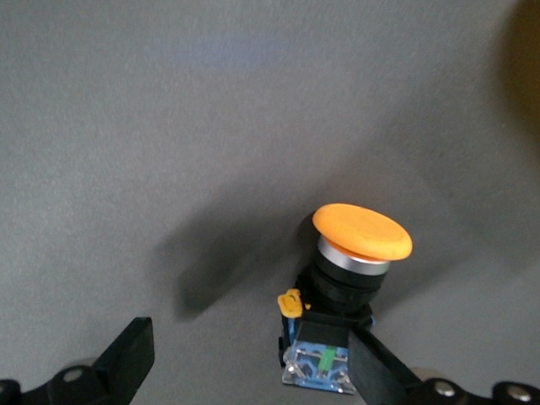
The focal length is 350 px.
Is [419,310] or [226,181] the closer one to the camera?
[226,181]

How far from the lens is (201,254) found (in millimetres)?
152

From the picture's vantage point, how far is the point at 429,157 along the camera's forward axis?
145mm

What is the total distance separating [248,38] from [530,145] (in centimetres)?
12.6

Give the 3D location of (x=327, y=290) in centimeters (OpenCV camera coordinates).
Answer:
(2.3, 3.5, 13.4)

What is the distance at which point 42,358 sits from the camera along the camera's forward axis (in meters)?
0.16

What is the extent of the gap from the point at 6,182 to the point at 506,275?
0.23m

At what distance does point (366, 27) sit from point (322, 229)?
3.06 inches

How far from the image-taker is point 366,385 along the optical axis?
12.5 cm

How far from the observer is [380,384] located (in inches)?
4.33

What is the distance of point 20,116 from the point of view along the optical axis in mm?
131

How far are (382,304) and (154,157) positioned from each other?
0.12 metres

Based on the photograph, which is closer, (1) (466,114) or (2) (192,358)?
(1) (466,114)

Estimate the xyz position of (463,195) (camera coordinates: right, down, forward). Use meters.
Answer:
(0.086, -0.003, 0.151)

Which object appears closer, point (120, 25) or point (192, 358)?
point (120, 25)

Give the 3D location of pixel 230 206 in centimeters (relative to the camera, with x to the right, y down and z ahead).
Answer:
(-1.7, 0.2, 14.7)

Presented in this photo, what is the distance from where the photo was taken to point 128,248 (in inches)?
5.88

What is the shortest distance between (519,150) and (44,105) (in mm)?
194

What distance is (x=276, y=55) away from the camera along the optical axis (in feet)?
0.43

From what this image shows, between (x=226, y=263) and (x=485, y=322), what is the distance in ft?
0.44

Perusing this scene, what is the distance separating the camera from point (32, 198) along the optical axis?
141 millimetres
